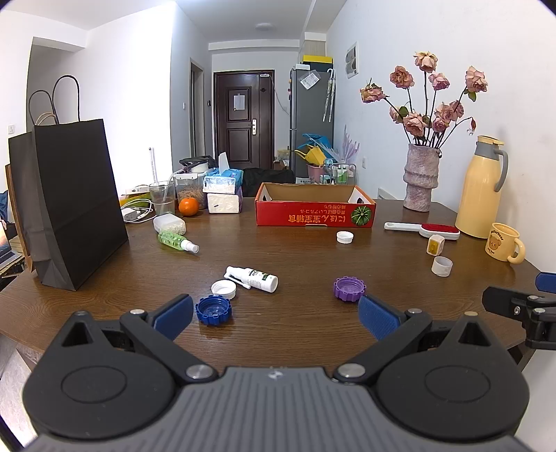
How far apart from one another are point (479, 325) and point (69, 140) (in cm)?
62.3

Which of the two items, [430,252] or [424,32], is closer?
[430,252]

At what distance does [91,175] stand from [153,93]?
2.676 metres

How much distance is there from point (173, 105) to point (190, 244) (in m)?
2.832

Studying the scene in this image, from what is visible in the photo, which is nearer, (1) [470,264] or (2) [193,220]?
(1) [470,264]

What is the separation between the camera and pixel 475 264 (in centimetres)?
49.3

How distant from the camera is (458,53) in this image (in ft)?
2.355

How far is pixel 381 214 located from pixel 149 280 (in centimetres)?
70.0

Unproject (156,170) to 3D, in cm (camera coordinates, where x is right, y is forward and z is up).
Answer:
(-143.5, 281.4, 73.7)

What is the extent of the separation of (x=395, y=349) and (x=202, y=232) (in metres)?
0.641

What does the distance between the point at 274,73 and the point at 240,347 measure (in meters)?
5.067

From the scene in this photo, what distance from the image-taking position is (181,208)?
29.84 inches

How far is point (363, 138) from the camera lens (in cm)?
211.3

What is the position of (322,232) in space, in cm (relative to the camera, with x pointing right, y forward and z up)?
(11.8, 66.5, -0.1)

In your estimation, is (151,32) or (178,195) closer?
(178,195)

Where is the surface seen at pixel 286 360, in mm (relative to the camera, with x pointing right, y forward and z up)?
(12, 297, -161)

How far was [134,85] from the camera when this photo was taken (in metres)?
2.377

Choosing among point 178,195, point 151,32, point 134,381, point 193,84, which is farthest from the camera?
point 193,84

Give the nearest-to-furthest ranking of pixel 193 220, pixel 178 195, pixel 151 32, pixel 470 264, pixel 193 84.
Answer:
pixel 470 264, pixel 193 220, pixel 178 195, pixel 151 32, pixel 193 84

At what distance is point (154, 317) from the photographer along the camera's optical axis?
9.6 cm

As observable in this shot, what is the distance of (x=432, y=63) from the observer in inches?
21.57

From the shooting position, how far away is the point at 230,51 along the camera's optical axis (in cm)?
403.4

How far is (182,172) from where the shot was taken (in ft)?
2.694
